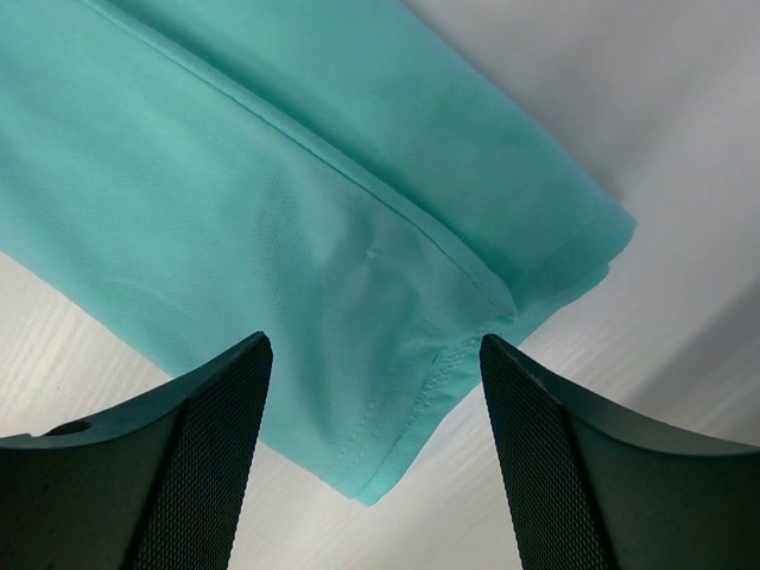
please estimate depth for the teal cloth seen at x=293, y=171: approximately 159 mm
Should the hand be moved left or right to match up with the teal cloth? left
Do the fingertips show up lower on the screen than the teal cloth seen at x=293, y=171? yes
